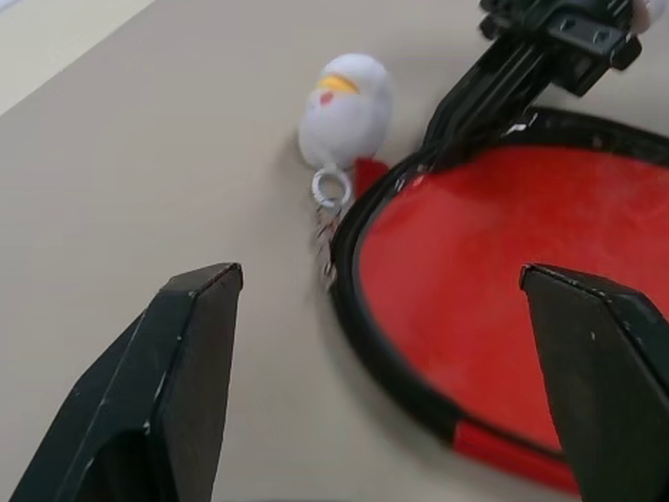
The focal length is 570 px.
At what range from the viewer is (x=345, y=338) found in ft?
0.77

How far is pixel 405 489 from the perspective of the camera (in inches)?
7.62

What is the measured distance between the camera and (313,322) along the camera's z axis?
248mm

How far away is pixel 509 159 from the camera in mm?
277

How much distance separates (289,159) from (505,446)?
20.3cm

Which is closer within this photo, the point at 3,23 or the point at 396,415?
the point at 396,415

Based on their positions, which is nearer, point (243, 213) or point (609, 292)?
point (609, 292)

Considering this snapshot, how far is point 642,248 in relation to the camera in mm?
240

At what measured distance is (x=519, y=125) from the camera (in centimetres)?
28.3

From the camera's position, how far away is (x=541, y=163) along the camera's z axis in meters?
0.27

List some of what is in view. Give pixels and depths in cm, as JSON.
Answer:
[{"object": "white-yellow charm", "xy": [345, 109], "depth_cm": 28.6}]

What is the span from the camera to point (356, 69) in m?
0.29

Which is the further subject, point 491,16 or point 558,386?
point 491,16

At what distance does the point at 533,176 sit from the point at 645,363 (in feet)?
0.71

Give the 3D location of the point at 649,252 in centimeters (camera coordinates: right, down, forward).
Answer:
(13.4, 0.1, 23.8)

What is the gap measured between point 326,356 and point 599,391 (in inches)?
6.52

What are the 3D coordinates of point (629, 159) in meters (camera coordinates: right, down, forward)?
(0.141, -0.044, 0.267)
